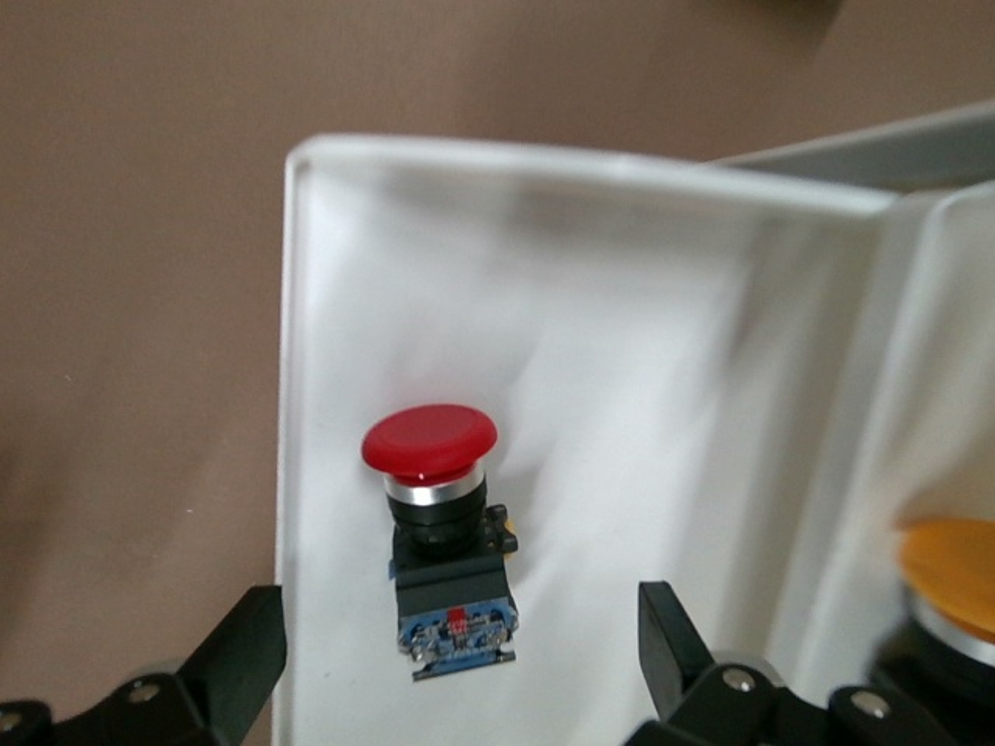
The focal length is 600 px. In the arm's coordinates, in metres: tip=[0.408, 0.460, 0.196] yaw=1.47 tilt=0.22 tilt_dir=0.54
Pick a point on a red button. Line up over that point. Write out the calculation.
Red button: pixel (432, 468)
Where the gripper would land: (456, 555)
Error right in the image ~ -0.006 m
Error up in the image ~ 0.034 m
Image right, in the arm's axes = (cos(yaw), sin(yaw)) = (cos(1.47), sin(1.47)) = (0.101, 0.995)
Image up, in the arm's axes = (-sin(yaw), cos(yaw)) = (-0.995, 0.101)
Move = error right * image right + error up * image up = -0.006 * (0.101, 0.995) + 0.034 * (-0.995, 0.101) = (-0.034, -0.003) m
New position = tip + move = (0.408, 0.460) + (-0.034, -0.003) = (0.374, 0.457) m
Length of the move = sqrt((-0.034)**2 + (-0.003)**2) = 0.034 m
Lined up to begin with (within 0.02 m)? 0.034 >= 0.02, so no
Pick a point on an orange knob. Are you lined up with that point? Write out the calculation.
Orange knob: pixel (952, 566)
Where the gripper would land: (456, 555)
Error right in the image ~ 0.198 m
Error up in the image ~ -0.039 m
Image right, in the arm's axes = (cos(yaw), sin(yaw)) = (cos(1.47), sin(1.47)) = (0.101, 0.995)
Image up, in the arm's axes = (-sin(yaw), cos(yaw)) = (-0.995, 0.101)
Move = error right * image right + error up * image up = 0.198 * (0.101, 0.995) + (-0.039) * (-0.995, 0.101) = (0.059, 0.193) m
New position = tip + move = (0.408, 0.460) + (0.059, 0.193) = (0.467, 0.653) m
Length of the move = sqrt(0.059**2 + 0.193**2) = 0.202 m
Lined up (within 0.02 m)? 0.202 >= 0.02, so no
